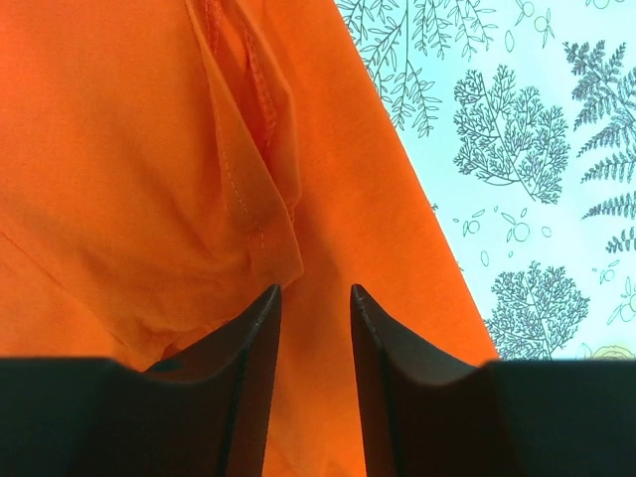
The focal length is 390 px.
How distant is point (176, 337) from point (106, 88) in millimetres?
97

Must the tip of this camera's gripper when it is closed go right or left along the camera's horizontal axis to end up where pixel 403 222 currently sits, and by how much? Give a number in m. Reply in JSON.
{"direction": "right", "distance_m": 0.038}

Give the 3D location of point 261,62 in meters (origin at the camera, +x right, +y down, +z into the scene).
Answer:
(-0.022, -0.071, 0.152)

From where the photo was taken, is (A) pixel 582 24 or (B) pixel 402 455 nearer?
(B) pixel 402 455

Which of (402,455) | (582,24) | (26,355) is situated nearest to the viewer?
(402,455)

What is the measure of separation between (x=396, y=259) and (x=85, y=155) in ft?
0.43

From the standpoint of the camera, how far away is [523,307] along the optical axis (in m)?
0.19

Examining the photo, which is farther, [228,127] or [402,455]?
[228,127]

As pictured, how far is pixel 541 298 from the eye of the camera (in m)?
0.19

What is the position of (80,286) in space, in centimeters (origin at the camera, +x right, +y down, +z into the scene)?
(-8.9, 1.6, 14.5)

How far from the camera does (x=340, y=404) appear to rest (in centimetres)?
17.7

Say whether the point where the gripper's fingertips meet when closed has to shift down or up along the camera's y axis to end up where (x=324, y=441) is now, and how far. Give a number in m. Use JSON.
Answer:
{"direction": "down", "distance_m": 0.071}

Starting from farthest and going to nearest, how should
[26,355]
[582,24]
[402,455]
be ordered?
[582,24], [26,355], [402,455]

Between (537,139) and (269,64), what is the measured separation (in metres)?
0.13

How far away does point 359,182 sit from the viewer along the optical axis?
0.541 ft

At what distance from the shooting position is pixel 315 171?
16.2cm

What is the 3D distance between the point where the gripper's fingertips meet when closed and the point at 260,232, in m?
0.03

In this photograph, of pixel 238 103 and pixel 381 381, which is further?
pixel 238 103

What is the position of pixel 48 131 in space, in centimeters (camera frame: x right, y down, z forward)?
(-9.9, -4.1, 14.1)

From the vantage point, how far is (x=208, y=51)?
147mm

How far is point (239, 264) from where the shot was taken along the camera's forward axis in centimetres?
15.8

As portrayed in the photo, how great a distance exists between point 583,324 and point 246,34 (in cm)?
21.2

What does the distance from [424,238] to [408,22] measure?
0.305ft

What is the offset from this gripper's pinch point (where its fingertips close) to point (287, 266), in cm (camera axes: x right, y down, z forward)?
(-1.1, -0.9, 1.0)

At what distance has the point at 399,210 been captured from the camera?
168 millimetres

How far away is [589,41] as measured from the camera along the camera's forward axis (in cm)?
18.1
